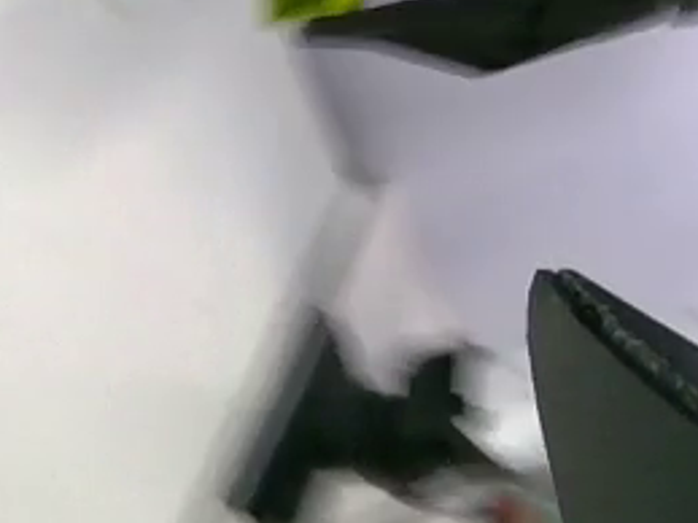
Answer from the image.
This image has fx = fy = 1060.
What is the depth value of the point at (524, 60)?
33.3 cm
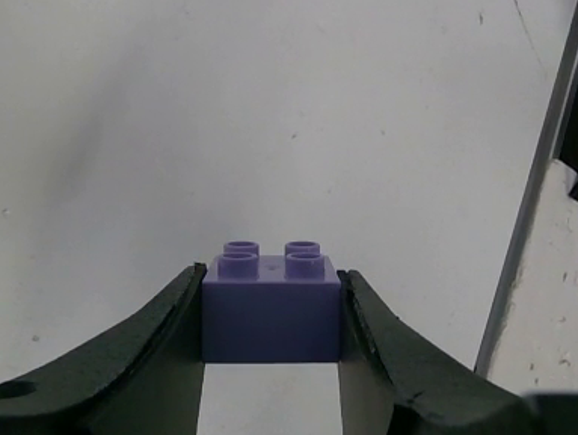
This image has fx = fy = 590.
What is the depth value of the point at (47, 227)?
29.7 cm
